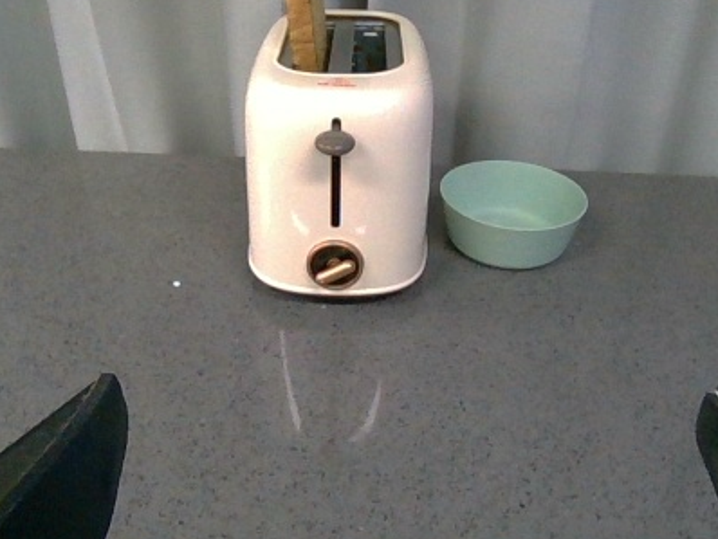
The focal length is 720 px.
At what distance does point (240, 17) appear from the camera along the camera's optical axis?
2.160 feet

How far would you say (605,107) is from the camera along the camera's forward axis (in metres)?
0.72

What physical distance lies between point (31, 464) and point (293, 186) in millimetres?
401

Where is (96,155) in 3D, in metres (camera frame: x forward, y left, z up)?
(0.757, 0.280, 0.121)

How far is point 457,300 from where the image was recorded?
545mm

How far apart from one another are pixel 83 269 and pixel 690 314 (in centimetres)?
46.7

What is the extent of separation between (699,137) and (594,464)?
0.45 m

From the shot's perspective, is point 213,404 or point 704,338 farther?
point 704,338

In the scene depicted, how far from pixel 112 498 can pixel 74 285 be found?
0.49m

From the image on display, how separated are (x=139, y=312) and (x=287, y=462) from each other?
0.600 feet

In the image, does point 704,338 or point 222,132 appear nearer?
point 704,338

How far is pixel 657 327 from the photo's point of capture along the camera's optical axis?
0.53 metres

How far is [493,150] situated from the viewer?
75.0cm

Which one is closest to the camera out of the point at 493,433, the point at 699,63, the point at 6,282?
the point at 493,433

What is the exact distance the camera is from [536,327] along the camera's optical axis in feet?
1.71

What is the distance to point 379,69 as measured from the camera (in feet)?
1.63

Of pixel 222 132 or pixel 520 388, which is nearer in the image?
pixel 520 388

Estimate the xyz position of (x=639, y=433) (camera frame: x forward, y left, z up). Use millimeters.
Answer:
(434, -167, -98)

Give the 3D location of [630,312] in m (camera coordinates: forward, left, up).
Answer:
(0.539, -0.201, -0.032)

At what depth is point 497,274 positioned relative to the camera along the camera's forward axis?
0.58 metres

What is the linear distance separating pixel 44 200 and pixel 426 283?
1.219ft

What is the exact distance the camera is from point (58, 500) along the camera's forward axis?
8.1 centimetres

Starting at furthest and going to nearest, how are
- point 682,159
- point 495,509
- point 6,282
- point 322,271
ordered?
point 682,159 > point 6,282 > point 322,271 > point 495,509
